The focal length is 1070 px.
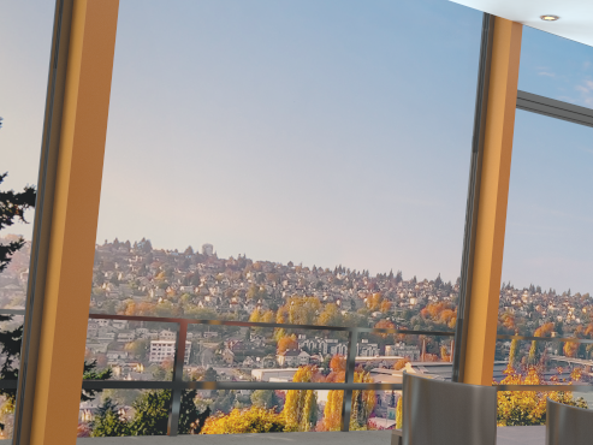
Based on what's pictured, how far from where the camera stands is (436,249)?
283 inches

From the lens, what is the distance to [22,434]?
5.45 meters

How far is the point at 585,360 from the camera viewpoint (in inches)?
320

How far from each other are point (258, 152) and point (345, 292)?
3.59 ft

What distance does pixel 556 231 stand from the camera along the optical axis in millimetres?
7906

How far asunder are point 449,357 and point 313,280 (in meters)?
1.31

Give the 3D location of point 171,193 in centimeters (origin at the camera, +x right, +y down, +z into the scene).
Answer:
(-70, -16, 597)

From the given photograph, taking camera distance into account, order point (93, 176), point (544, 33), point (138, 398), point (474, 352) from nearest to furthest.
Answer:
point (93, 176) < point (138, 398) < point (474, 352) < point (544, 33)

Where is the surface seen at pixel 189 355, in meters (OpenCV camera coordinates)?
(-0.61, 0.75, 6.06)

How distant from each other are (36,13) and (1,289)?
1.41m

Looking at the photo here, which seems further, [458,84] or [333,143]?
[458,84]

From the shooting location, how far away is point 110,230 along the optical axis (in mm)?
5754

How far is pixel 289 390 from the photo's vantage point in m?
6.47

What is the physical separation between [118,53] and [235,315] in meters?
1.64

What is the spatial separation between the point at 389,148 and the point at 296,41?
38.2 inches

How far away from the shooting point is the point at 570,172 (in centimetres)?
799

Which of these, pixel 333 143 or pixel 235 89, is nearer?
pixel 235 89

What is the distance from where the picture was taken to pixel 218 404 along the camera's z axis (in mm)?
6175

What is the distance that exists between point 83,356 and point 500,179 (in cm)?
322

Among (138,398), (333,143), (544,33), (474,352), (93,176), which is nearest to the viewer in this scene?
(93,176)

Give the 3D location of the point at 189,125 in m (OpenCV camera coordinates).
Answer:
(-0.60, -0.54, 6.03)

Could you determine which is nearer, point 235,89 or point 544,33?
point 235,89

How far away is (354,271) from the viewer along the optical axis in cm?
676
